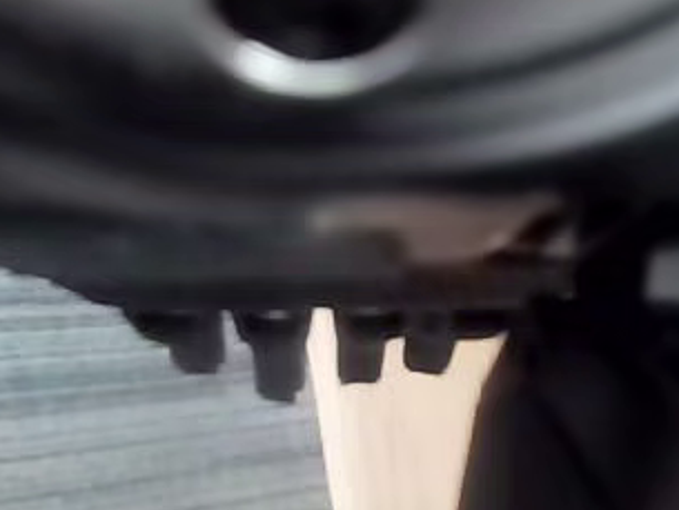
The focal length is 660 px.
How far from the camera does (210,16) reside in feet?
0.146

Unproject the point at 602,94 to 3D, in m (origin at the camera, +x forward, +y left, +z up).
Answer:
(0.048, -0.018, 0.010)

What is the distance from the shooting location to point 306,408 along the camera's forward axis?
603 mm

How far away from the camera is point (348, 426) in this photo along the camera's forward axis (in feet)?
1.813

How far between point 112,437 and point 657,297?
0.549m

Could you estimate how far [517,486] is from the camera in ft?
0.156

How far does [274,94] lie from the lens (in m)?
0.045

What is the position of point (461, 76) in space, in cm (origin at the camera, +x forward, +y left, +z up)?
(4.6, -0.8, 1.1)

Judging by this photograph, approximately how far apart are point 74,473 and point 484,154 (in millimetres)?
546

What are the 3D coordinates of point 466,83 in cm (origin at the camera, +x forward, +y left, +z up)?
(4.6, -0.8, 1.1)

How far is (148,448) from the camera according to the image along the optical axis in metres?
0.538

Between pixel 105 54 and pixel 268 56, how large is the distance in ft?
0.033

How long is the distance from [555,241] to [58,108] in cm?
3.8

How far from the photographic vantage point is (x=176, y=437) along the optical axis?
0.551m

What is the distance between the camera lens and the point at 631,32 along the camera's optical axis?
0.047 meters

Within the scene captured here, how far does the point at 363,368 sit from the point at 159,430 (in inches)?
17.45

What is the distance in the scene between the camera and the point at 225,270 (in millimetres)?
59
